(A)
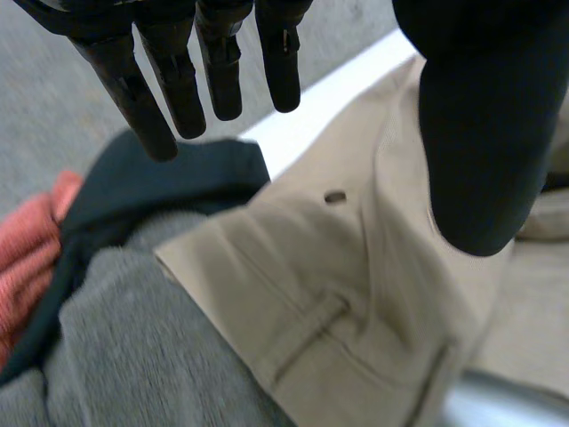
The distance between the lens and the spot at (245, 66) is 61.8 centimetres.
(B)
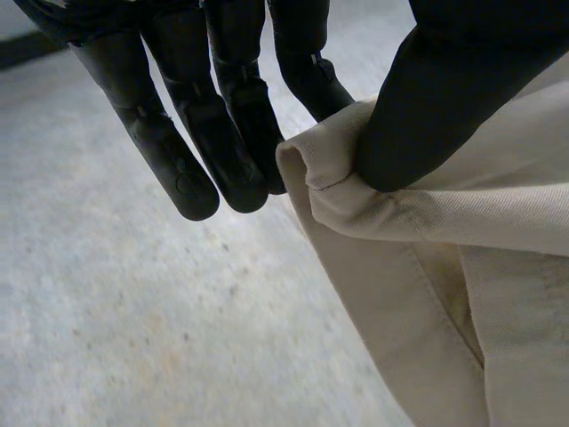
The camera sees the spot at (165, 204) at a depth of 73.3 centimetres.
